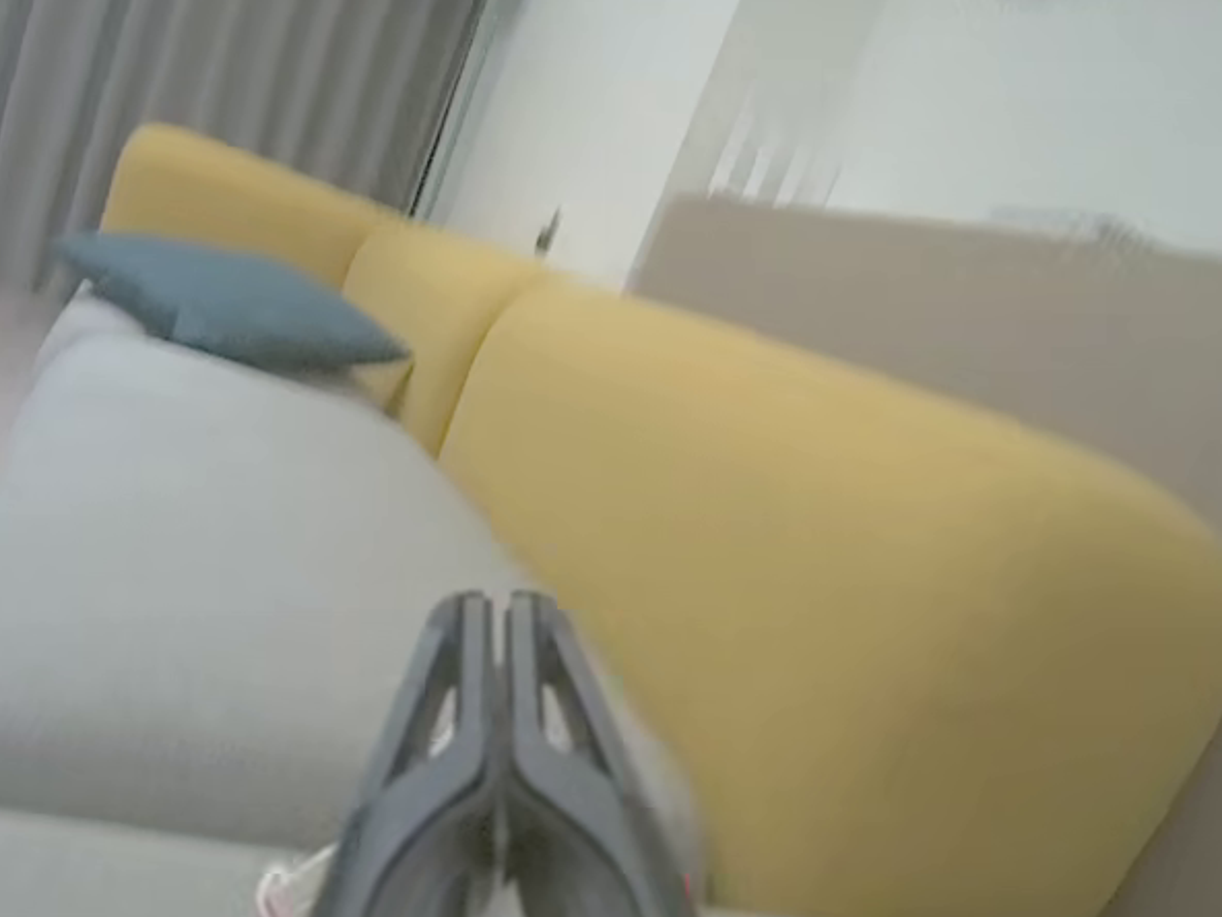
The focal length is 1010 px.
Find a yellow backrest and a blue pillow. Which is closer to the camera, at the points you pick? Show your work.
Yellow backrest: at (909, 610), depth ≈ 69.1 cm
Blue pillow: at (230, 304), depth ≈ 160.2 cm
Depths: 69.1 < 160.2
Closer: yellow backrest
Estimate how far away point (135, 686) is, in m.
0.586
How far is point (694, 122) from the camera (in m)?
1.847
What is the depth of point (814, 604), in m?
0.770
